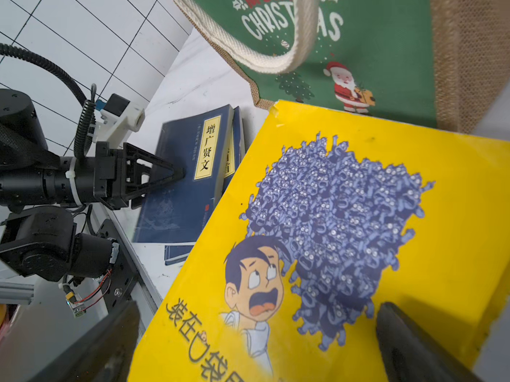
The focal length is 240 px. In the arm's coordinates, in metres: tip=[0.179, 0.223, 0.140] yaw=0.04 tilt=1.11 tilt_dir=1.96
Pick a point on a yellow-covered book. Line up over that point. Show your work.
Yellow-covered book: pixel (365, 211)
Going straight down, the gripper lands at: (294, 318)
Offset right in the picture ~ 0.042 m
Offset up in the picture ~ 0.041 m
Picture right, in the arm's axes = (cos(yaw), sin(yaw)) = (cos(0.04), sin(0.04)) = (0.999, 0.040)
Picture up, in the arm's axes = (-sin(yaw), cos(yaw)) = (-0.040, 0.999)
Move = offset right * picture right + offset up * picture up = 0.042 * (0.999, 0.040) + 0.041 * (-0.040, 0.999) = (0.040, 0.043) m
New position = tip + move = (0.179, 0.223) + (0.040, 0.043) = (0.219, 0.266) m
Distance to move = sqrt(0.040**2 + 0.043**2) = 0.059 m
Lined up before the move (within 0.02 m)? 0.059 >= 0.02, so no
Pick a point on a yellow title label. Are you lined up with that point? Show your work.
Yellow title label: pixel (210, 131)
Going straight down, the gripper lands at: (294, 318)
Offset right in the picture ~ -0.143 m
Offset up in the picture ~ 0.219 m
Picture right, in the arm's axes = (cos(yaw), sin(yaw)) = (cos(0.04), sin(0.04)) = (0.999, 0.040)
Picture up, in the arm's axes = (-sin(yaw), cos(yaw)) = (-0.040, 0.999)
Move = offset right * picture right + offset up * picture up = -0.143 * (0.999, 0.040) + 0.219 * (-0.040, 0.999) = (-0.152, 0.213) m
New position = tip + move = (0.179, 0.223) + (-0.152, 0.213) = (0.027, 0.436) m
Distance to move = sqrt((-0.152)**2 + 0.213**2) = 0.262 m
Lined up (within 0.02 m)? 0.262 >= 0.02, so no
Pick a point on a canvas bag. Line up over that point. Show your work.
Canvas bag: pixel (404, 41)
Going straight down, the gripper lands at: (294, 318)
Offset right in the picture ~ 0.082 m
Offset up in the picture ~ 0.129 m
Picture right, in the arm's axes = (cos(yaw), sin(yaw)) = (cos(0.04), sin(0.04)) = (0.999, 0.040)
Picture up, in the arm's axes = (-sin(yaw), cos(yaw)) = (-0.040, 0.999)
Move = offset right * picture right + offset up * picture up = 0.082 * (0.999, 0.040) + 0.129 * (-0.040, 0.999) = (0.077, 0.132) m
New position = tip + move = (0.179, 0.223) + (0.077, 0.132) = (0.256, 0.355) m
Distance to move = sqrt(0.077**2 + 0.132**2) = 0.153 m
Lined up before the move (within 0.02 m)? 0.153 >= 0.02, so no
